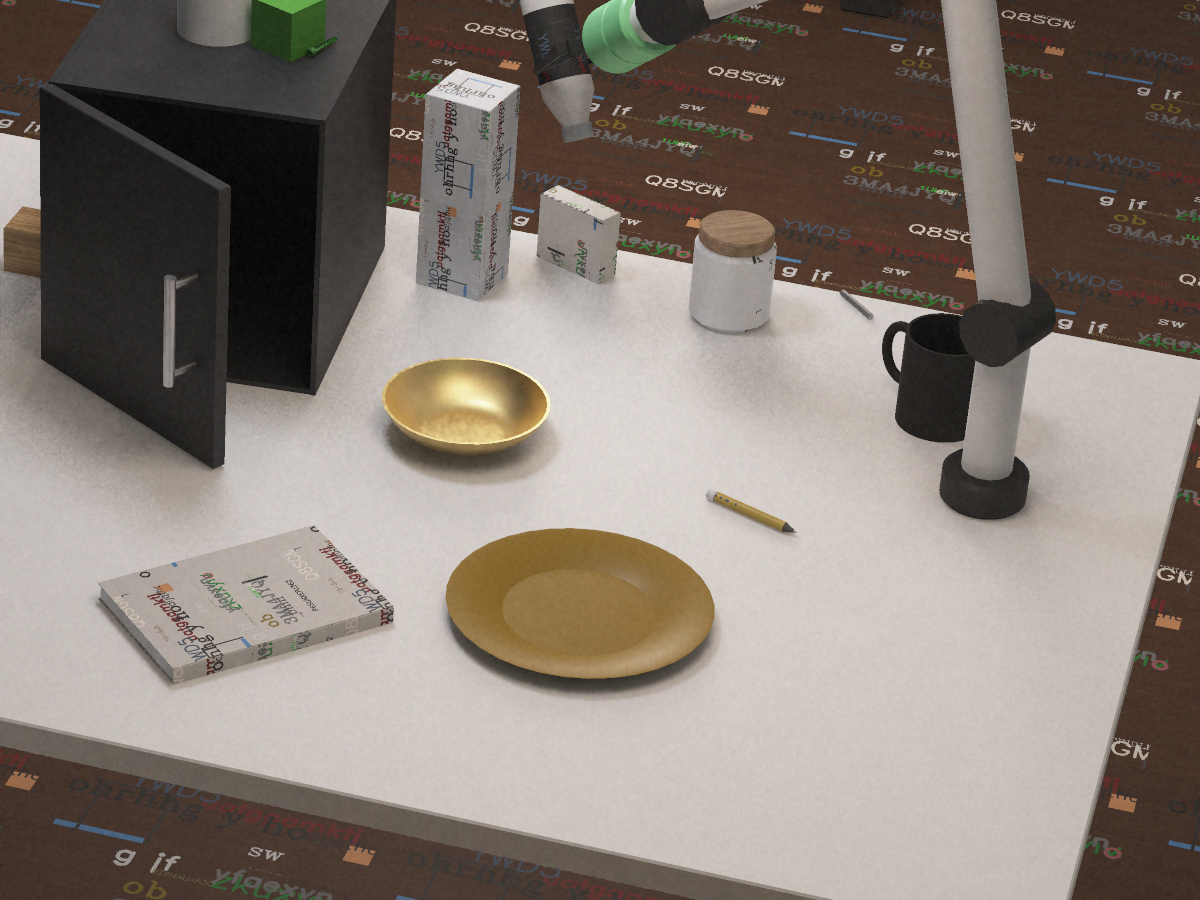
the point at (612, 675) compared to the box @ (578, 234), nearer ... point at (612, 675)
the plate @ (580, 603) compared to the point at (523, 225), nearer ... plate @ (580, 603)
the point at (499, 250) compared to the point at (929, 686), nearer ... point at (929, 686)
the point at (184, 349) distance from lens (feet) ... 11.5
